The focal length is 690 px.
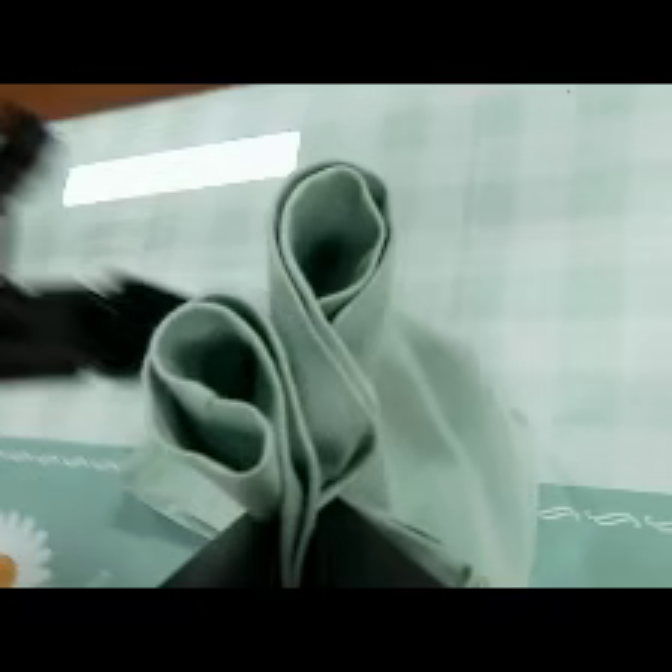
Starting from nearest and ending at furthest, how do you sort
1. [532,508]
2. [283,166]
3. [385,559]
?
1. [385,559]
2. [532,508]
3. [283,166]

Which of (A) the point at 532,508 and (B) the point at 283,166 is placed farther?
(B) the point at 283,166

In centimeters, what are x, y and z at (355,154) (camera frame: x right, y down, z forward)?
(5.6, -19.3, 60.6)

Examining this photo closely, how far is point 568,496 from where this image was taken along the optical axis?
1.494 feet

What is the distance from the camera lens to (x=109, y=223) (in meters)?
0.714

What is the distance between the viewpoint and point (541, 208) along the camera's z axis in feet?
1.711

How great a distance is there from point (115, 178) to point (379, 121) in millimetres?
293

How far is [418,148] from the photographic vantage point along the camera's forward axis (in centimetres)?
57.9

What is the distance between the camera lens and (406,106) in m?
0.597

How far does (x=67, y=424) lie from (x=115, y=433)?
0.200ft

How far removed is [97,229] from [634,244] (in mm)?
505

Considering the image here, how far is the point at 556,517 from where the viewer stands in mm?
455

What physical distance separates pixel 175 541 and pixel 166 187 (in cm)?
35.1

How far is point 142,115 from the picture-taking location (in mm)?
738

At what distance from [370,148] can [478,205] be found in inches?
4.61

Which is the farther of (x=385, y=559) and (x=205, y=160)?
(x=205, y=160)

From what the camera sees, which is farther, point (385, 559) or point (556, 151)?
point (556, 151)

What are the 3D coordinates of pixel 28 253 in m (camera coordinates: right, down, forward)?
(-0.289, -0.132, 0.755)

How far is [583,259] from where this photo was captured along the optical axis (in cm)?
49.6

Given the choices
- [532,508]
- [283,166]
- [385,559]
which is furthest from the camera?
[283,166]

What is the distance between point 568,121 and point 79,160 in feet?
1.658

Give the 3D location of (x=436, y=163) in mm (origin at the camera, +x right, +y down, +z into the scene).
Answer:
(120, -174, 568)

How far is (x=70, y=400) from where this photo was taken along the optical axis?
0.671m
